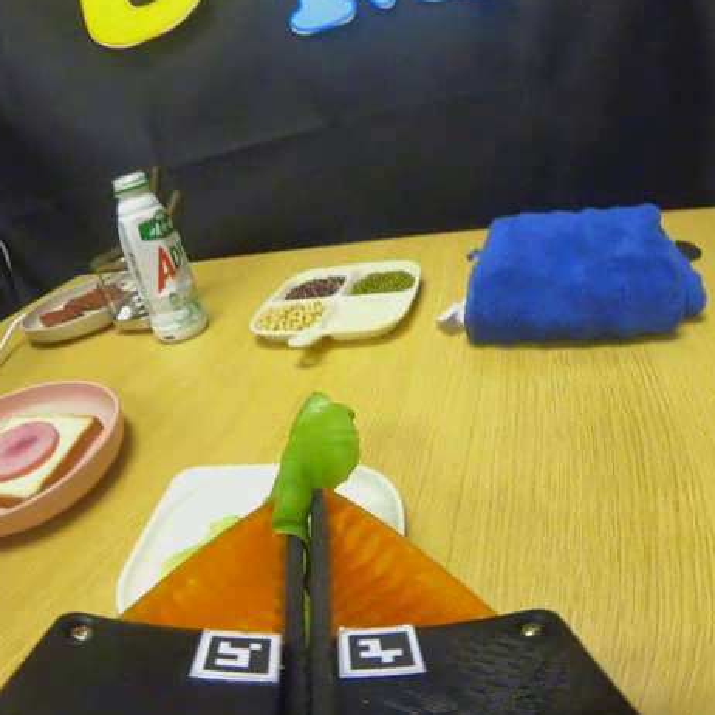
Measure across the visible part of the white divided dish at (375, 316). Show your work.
Physical size ≈ 17.0 cm
Opposite edges: (252, 315), (418, 293)
Size in pixels = sqrt((418 - 252)^2 + (315 - 293)^2) = 167 px
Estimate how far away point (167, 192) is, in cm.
88.0
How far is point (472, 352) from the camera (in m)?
0.383
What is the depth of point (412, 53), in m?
0.675
